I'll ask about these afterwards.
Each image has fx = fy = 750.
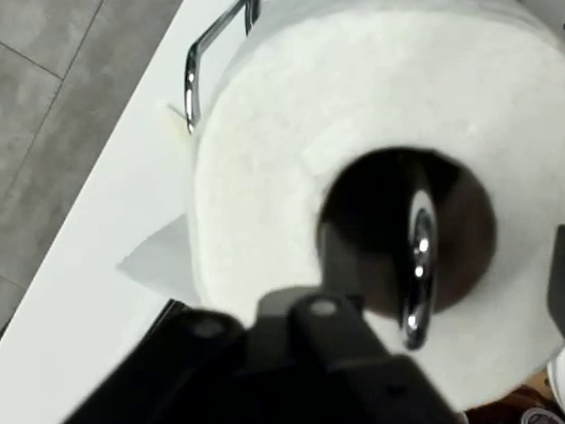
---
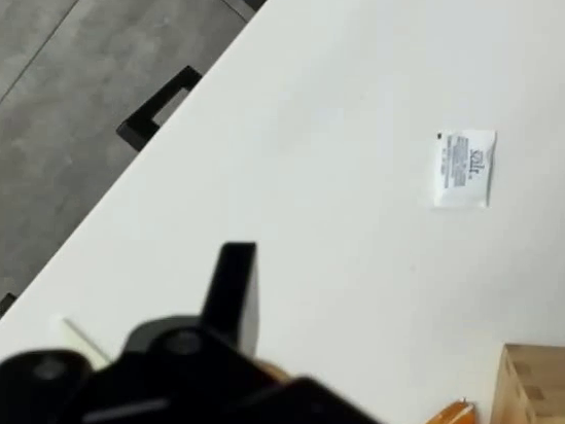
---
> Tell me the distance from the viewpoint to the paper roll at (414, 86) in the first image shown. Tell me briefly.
Around 16.0 centimeters.
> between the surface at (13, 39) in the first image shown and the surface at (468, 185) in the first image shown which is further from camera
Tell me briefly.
the surface at (13, 39) in the first image shown
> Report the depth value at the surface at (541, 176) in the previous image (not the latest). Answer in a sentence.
The surface at (541, 176) in the previous image (not the latest) sits about 16.8 centimeters away.
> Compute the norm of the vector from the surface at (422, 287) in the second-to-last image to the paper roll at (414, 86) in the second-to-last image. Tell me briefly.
Approximately 4.3 centimeters.
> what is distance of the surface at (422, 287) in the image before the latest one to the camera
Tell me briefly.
Around 16.2 centimeters.
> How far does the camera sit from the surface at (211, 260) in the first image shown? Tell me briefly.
About 18.2 centimeters.
